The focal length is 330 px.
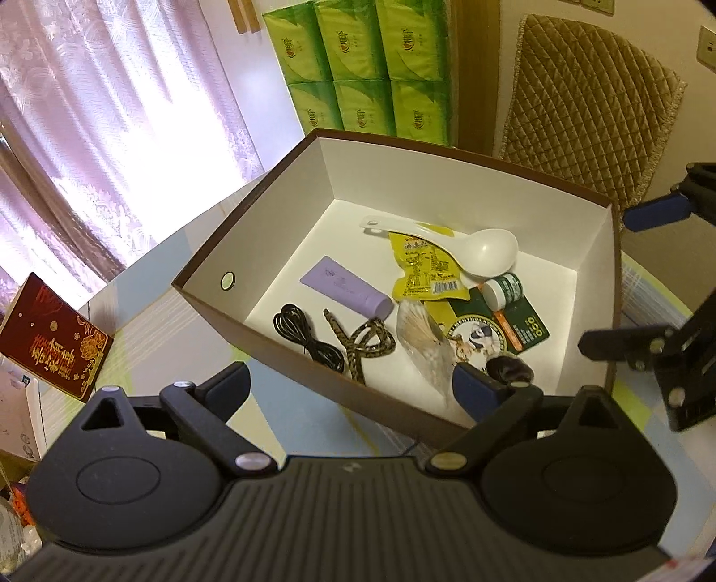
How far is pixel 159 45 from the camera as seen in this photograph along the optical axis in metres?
0.788

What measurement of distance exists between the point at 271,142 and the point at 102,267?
87.5 cm

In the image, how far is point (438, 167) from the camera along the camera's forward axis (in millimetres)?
328

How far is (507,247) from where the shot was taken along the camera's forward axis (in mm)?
332

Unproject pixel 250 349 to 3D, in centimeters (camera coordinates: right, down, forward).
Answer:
(-9.5, 6.1, 30.0)

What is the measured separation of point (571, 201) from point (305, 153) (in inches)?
11.53

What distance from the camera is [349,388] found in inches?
8.24

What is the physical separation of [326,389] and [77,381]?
0.346 meters

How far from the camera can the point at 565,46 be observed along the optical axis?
0.489m

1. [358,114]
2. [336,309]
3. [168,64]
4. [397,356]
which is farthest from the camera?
[168,64]

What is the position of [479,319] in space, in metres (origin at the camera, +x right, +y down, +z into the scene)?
(0.130, 0.035, 0.320)

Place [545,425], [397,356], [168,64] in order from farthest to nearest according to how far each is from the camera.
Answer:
[168,64] > [397,356] > [545,425]

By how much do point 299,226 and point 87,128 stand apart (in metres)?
1.101

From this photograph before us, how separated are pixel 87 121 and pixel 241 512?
1.352 m

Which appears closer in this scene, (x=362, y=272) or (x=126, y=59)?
(x=362, y=272)

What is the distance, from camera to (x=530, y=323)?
30.6cm

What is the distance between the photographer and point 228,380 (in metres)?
0.119

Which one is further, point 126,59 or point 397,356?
point 126,59

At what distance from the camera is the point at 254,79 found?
2.947ft

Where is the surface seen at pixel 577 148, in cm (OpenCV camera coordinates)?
(55.4, -33.3, 62.8)

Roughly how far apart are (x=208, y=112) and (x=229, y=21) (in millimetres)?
449

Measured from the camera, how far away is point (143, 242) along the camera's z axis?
1.258m

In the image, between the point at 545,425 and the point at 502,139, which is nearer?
the point at 545,425
